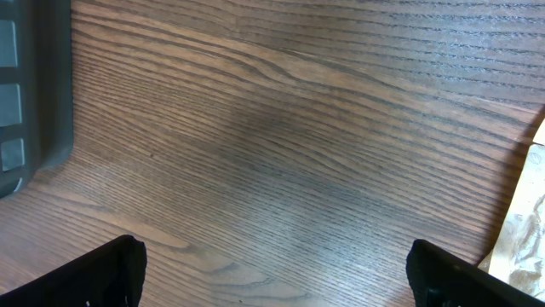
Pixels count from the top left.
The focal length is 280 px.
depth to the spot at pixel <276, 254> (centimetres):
20.7
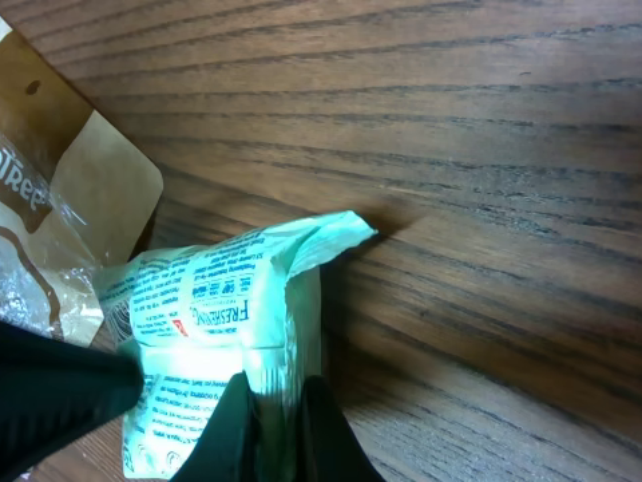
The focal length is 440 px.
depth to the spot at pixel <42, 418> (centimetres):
12.1
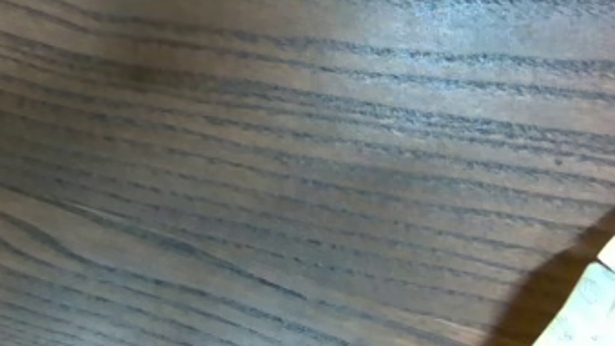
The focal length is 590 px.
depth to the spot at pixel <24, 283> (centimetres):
15.5
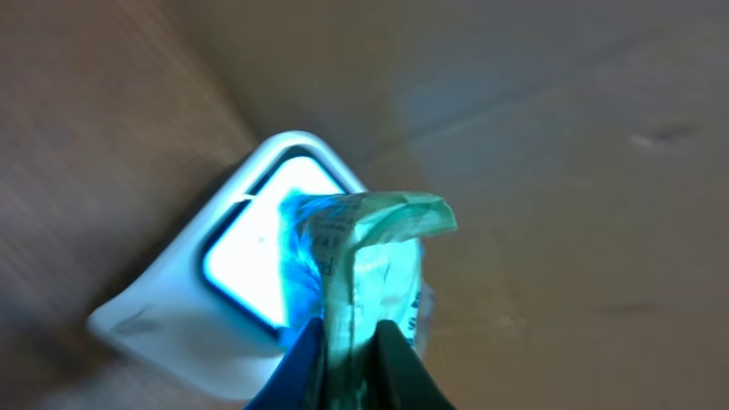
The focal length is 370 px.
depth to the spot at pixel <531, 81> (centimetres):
17.9
